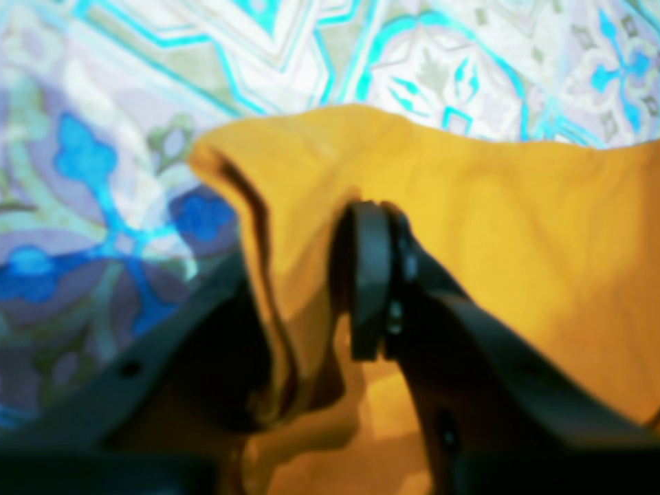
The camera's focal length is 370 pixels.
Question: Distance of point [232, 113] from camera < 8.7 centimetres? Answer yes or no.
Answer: No.

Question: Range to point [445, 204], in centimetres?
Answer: The depth is 15.1 centimetres.

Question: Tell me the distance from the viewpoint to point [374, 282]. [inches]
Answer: Its depth is about 3.6 inches.

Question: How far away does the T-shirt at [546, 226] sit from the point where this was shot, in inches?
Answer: 6.8 inches or so.

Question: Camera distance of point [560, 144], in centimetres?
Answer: About 18.8 centimetres from the camera.

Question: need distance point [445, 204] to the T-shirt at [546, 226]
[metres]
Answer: roughly 0.059 metres

